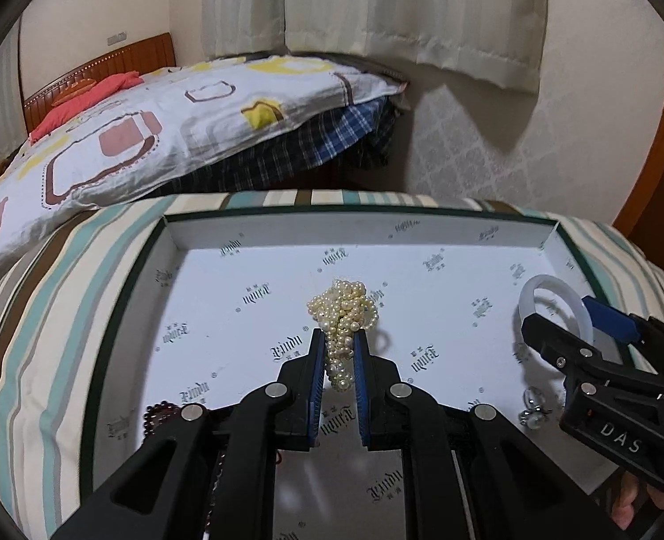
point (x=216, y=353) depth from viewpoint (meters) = 0.142
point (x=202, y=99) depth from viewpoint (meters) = 0.454
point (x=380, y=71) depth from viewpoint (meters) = 0.651
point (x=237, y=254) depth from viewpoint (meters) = 0.190
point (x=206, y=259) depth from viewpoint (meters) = 0.187
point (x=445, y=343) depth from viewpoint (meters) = 0.149
